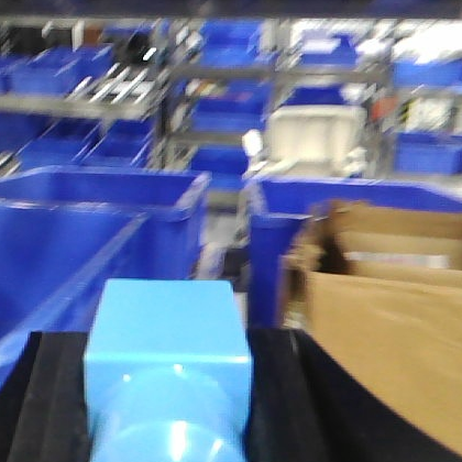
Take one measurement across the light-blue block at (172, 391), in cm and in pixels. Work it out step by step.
Physical size ~ 2.9 cm
Edges: (85, 391), (250, 391)
Size in the image = 250 - 85 = 165 px
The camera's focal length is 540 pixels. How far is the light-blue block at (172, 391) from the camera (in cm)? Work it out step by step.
Depth = focal length * physical size / size in the image = 540 * 2.9 / 165 = 9.5 cm
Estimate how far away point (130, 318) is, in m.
0.105
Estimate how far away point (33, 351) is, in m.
0.103
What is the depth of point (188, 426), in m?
0.084
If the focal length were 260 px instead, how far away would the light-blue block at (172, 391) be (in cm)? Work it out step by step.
Depth = focal length * physical size / size in the image = 260 * 2.9 / 165 = 4.6 cm
